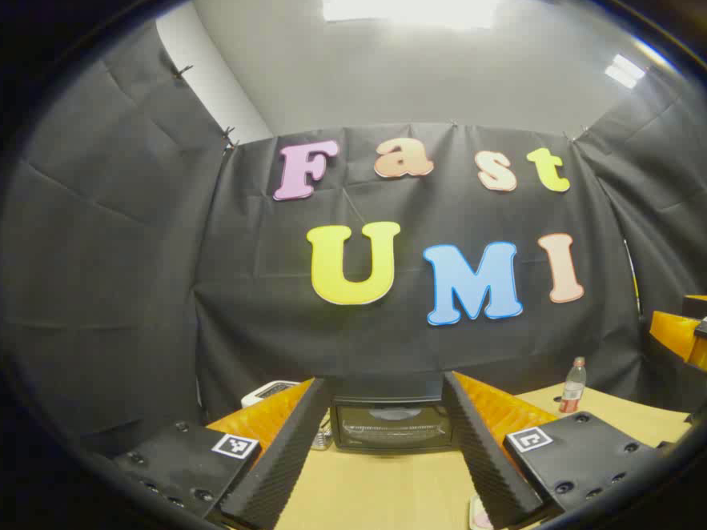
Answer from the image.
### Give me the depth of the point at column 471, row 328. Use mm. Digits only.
819

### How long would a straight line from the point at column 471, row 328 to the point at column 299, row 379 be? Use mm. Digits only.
667

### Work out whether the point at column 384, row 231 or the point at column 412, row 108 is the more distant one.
point at column 412, row 108

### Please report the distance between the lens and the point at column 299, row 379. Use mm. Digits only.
866

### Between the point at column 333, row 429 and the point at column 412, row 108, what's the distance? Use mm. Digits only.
2624

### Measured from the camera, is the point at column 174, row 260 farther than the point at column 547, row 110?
no

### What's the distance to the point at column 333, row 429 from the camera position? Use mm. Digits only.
506

